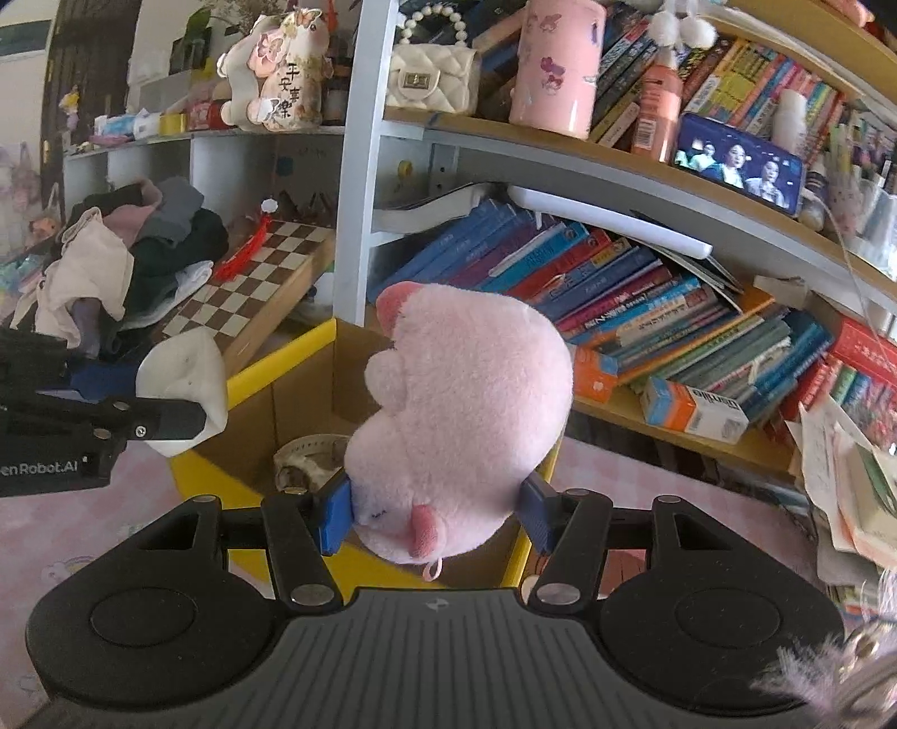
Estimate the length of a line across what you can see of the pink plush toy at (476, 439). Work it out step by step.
True size ~ 5.7 cm
Endpoints: (371, 416), (546, 455)
Apparent size = sqrt((546 - 371)**2 + (455 - 416)**2) = 179 px
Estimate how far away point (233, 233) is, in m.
0.699
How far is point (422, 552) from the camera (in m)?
0.113
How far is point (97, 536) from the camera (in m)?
0.253
